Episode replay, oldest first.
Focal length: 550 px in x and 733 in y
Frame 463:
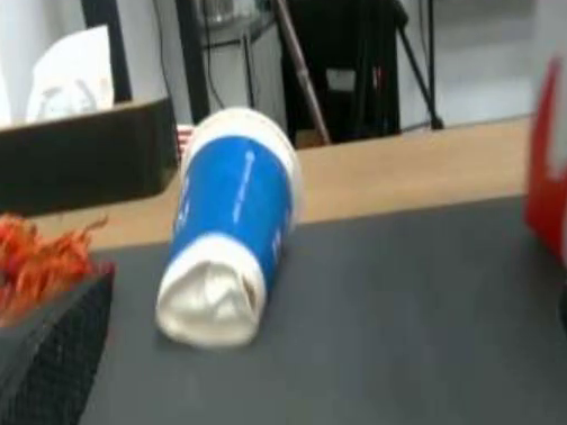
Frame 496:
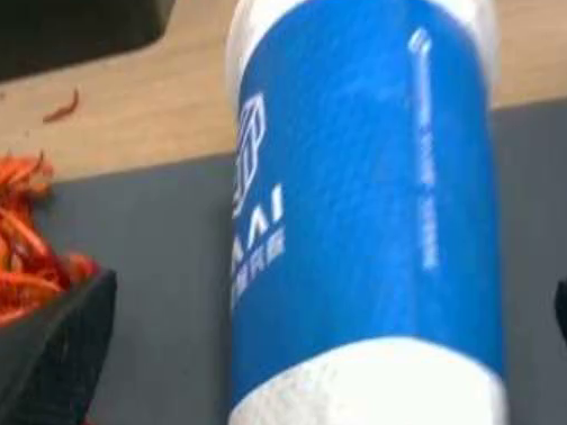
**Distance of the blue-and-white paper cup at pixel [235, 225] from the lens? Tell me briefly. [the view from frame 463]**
Around 335mm.

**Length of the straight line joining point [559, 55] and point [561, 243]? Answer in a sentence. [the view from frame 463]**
They're about 83mm apart.

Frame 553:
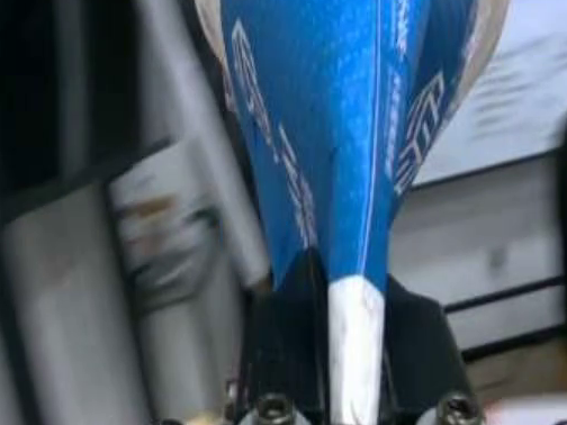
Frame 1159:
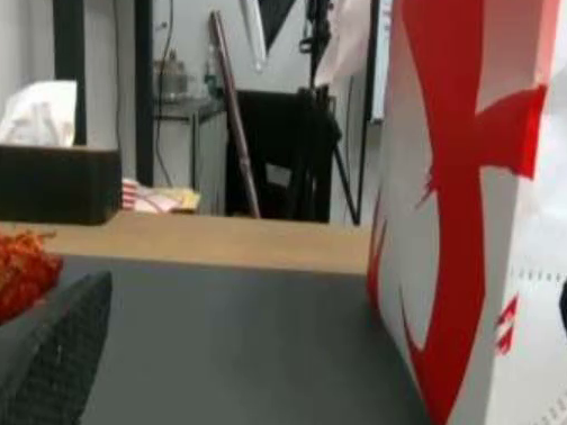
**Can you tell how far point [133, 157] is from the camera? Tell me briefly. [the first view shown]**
612mm, roughly.

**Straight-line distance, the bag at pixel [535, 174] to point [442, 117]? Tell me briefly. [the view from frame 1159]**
About 83mm apart.

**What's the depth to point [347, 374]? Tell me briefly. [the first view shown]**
Maybe 288mm.

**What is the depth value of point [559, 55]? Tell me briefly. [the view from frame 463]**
Roughly 303mm from the viewpoint.

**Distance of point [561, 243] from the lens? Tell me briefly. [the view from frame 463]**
About 326mm from the camera.

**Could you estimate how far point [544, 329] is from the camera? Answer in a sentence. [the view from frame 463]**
The camera is 293mm from point [544, 329].

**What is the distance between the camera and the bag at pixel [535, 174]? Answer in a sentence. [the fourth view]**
The bag at pixel [535, 174] sits about 248mm away.

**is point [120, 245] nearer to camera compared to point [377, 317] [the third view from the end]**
no

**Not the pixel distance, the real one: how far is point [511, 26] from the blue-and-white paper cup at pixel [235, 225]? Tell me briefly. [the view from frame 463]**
Approximately 2433mm.

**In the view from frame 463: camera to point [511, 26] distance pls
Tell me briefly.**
About 2449mm.

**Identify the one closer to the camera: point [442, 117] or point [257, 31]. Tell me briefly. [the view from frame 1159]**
Should be point [442, 117].

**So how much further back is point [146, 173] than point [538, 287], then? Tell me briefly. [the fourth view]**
Looks like 1232mm.

